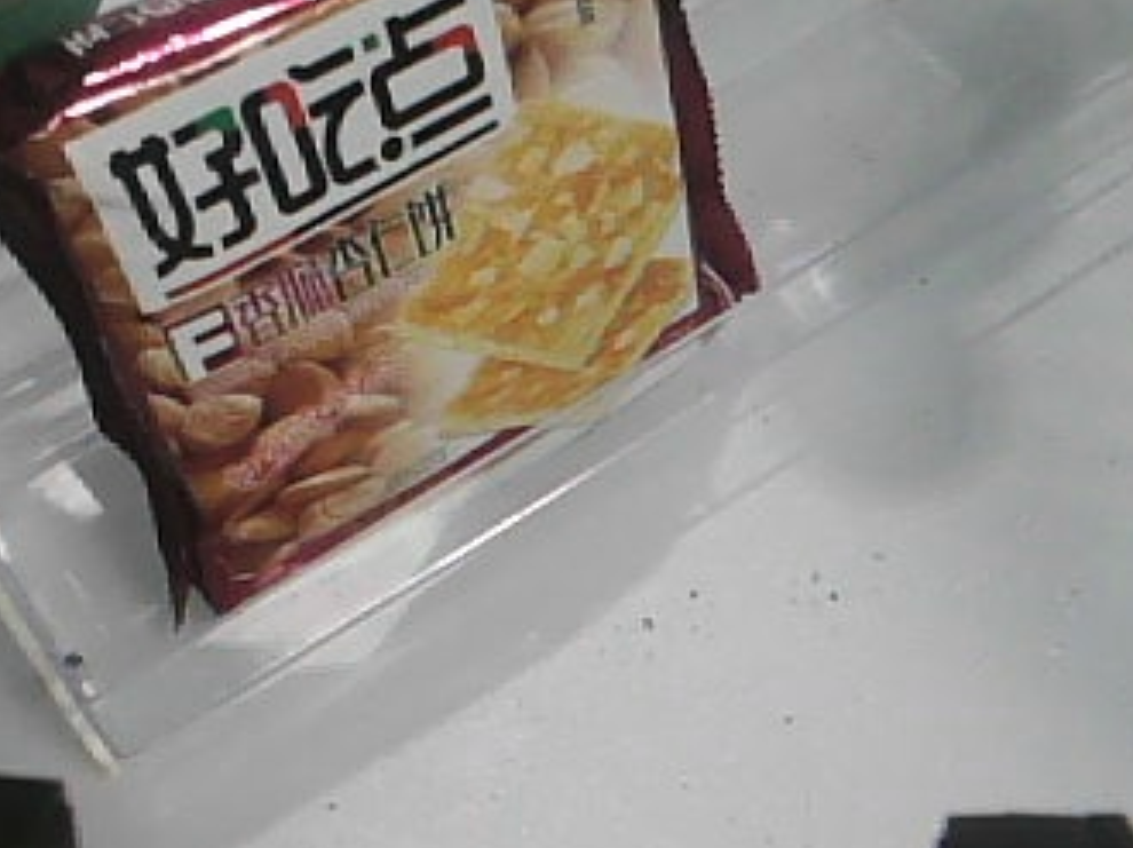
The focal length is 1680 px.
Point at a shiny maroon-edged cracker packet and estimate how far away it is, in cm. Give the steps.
Position in the image: (365, 200)
Edges: (77, 357), (689, 39)
Apparent size = √((689 - 77)² + (357 - 39)²) = 690 px
Physical size ≈ 13.4 cm
Depth = focal length · physical size / apparent size = 1680 · 13.4 / 690 = 32.6 cm
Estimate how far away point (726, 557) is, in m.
0.368
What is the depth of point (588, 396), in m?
0.366
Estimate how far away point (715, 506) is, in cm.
37.4
